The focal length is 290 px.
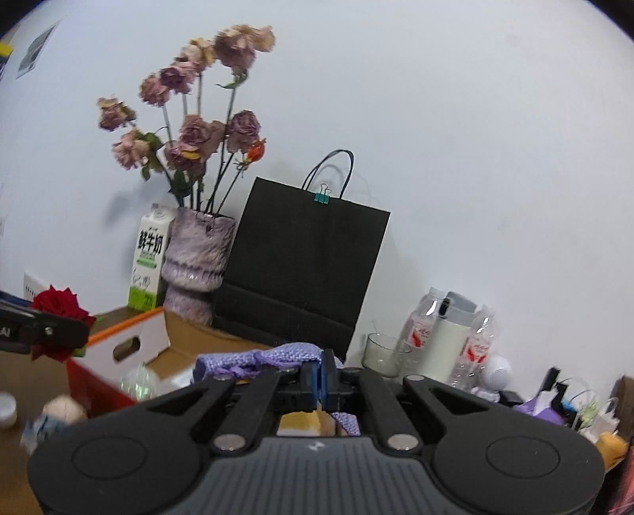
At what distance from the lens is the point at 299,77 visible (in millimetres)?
548

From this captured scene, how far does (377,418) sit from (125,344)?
39.6 cm

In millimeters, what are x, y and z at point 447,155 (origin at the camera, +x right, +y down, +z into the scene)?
(274, -275, 536)

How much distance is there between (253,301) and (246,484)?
0.48m

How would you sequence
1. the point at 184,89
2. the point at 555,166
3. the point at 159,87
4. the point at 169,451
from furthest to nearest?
the point at 555,166 > the point at 159,87 > the point at 184,89 > the point at 169,451

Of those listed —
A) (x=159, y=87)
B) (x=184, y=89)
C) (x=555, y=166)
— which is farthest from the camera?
(x=555, y=166)

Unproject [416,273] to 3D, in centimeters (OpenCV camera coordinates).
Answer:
(20.3, -2.6, 58.2)

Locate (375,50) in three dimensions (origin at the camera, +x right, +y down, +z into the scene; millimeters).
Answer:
(136, -550, 516)

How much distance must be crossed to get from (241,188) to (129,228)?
0.34 meters

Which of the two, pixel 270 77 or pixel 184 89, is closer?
pixel 184 89

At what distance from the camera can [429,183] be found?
551 millimetres

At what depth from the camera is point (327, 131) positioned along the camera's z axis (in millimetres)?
561

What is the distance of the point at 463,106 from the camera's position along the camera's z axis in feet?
1.68

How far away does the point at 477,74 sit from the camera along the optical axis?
492mm

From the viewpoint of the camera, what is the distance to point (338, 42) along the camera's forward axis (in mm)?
523

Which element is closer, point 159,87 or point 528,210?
point 159,87

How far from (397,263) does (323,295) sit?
185 mm

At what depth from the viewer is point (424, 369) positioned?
46.4 centimetres

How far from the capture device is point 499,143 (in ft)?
1.69

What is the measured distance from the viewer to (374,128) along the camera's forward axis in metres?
0.55

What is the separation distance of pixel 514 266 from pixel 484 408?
0.63 meters

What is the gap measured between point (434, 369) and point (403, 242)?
0.26 meters

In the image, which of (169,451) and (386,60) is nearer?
(169,451)
